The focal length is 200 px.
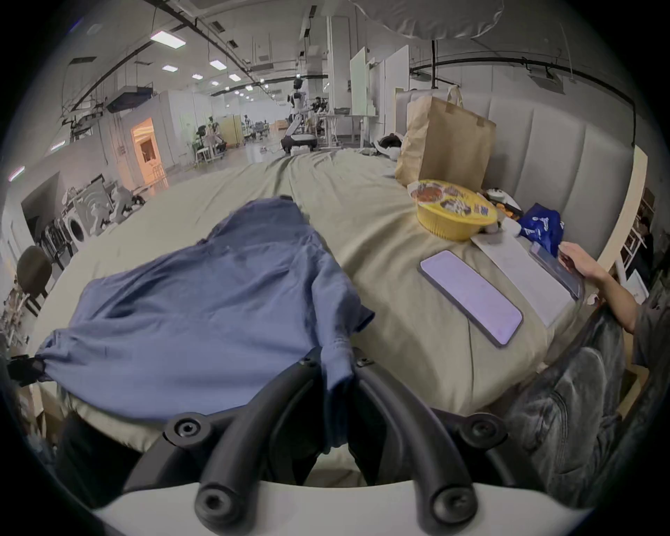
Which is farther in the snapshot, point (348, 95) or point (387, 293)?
point (348, 95)

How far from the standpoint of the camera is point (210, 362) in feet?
0.500

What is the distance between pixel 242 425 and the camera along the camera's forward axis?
47mm

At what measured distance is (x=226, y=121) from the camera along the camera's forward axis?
184.04 inches

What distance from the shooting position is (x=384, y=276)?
25.6cm

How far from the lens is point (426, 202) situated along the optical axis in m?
0.310

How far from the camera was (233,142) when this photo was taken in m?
5.166

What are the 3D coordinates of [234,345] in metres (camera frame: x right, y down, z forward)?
(-0.099, 0.076, 0.169)

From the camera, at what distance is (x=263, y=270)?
0.243 m

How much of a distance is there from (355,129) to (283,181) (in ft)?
16.641

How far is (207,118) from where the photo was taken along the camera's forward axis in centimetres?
426.2

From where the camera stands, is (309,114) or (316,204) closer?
(316,204)

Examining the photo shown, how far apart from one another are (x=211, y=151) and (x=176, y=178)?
127.8 centimetres

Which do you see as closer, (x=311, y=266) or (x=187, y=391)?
(x=187, y=391)

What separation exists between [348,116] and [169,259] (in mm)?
4197

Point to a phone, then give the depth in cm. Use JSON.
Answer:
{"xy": [471, 297], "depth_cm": 21.5}

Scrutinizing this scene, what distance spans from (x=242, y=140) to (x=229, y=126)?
28.33 inches

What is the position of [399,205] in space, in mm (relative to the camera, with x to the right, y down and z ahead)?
(143, -140, 412)
